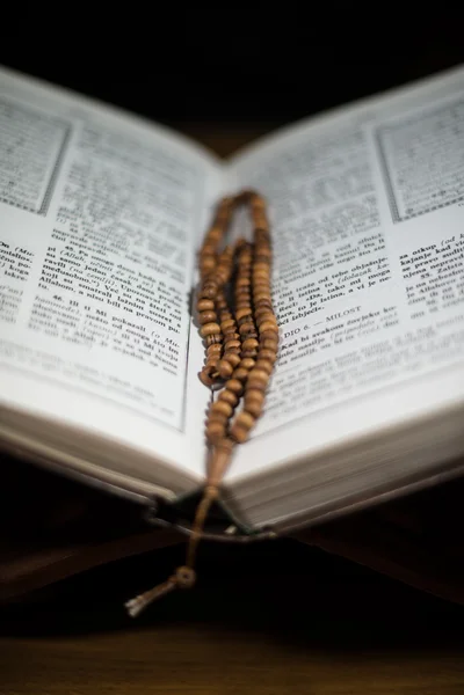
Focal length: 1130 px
Operator: Could you tell me how far apart the string of beads at [231, 355] and the surface at [85, 277] really are? Use a full sentence.
Robot: The string of beads at [231, 355] and the surface at [85, 277] are 0.064 metres apart.
Operator: Which one is less deep in the scene, the surface at [454, 467] or the surface at [389, 159]? Use a full sentence.
Robot: In the comparison between the surface at [454, 467] and the surface at [389, 159], the closer to the camera is the surface at [454, 467].
Operator: In this picture, how far from the camera is the string of beads at [231, 355]? Use a full sentence.
Robot: Measured from the camera, the string of beads at [231, 355] is 0.430 metres away.
Operator: Tell me how far into the scene the surface at [85, 277] sits, measured from the camera. Use a full sentence.
Robot: The range from the camera to the surface at [85, 277] is 0.434 metres.
Operator: I'd like to know the distance between the surface at [454, 467] and the surface at [176, 392]. Use a full sentence.
Robot: The real-world distance between the surface at [454, 467] and the surface at [176, 392] is approximately 0.103 metres.
Operator: how far away is the surface at [176, 392] from the camera in this shot
Tell me briefly.
Robot: The surface at [176, 392] is at a depth of 0.415 metres.
